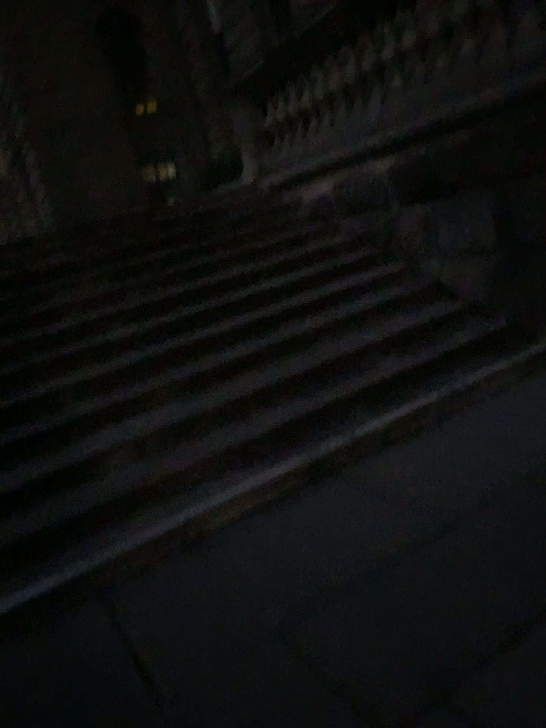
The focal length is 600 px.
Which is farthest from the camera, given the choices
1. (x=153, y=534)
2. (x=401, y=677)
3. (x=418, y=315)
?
(x=418, y=315)

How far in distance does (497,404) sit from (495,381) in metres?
0.24

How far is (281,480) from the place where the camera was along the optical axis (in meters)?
3.14

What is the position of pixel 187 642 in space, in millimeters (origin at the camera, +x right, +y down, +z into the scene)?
(-298, 1017, 2135)

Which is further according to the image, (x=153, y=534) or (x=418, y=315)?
(x=418, y=315)

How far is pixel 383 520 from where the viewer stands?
2.59m

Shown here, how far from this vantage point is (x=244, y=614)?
7.27 ft

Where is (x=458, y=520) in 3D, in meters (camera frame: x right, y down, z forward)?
(0.76, 0.67, 2.45)

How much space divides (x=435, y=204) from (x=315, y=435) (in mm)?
2258

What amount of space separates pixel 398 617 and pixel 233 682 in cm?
57

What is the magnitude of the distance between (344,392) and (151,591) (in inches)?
66.2

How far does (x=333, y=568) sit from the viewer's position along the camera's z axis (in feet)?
7.70

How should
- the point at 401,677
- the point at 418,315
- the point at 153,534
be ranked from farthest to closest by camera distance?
the point at 418,315, the point at 153,534, the point at 401,677

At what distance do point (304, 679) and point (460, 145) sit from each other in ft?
11.8

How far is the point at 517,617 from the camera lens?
1861 mm

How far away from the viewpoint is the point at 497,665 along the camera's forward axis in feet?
5.58

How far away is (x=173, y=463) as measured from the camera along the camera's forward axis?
3.23 metres

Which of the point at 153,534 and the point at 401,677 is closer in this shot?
the point at 401,677

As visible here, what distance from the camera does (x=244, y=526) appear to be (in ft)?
9.30

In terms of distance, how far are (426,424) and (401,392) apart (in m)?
0.36

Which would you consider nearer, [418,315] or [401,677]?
[401,677]

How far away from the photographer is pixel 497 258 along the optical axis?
4.28 m

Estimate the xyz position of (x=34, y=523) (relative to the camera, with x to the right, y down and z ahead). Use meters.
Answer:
(-1.15, 0.81, 2.91)
